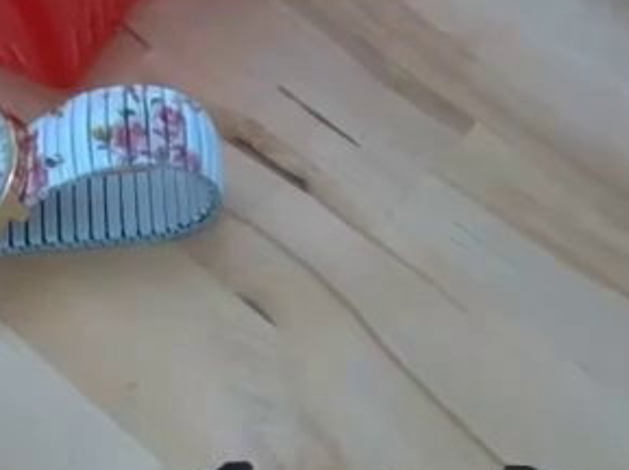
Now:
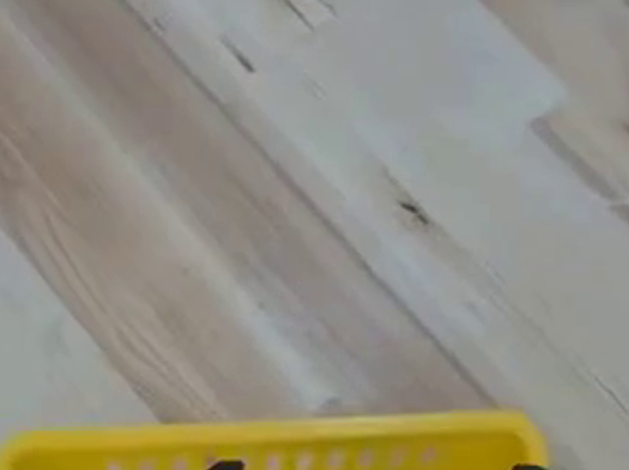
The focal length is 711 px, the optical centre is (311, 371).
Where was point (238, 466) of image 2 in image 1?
on the gripper
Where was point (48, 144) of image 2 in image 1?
out of view
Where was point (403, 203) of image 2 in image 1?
out of view
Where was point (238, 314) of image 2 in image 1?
out of view
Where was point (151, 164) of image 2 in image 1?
out of view
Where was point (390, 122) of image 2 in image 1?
out of view
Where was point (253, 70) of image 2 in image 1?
out of view
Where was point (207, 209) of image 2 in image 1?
out of view
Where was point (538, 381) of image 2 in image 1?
out of view
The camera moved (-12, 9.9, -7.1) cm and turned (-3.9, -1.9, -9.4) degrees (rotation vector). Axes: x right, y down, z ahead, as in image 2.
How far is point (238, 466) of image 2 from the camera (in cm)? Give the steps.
Same point in image 1: it moves with the camera, so can't triangulate
Depth by eye ≈ 10.6 cm
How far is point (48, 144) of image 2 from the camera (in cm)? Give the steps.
Same point in image 1: out of view, so can't triangulate
Depth by eye ≈ 21.8 cm
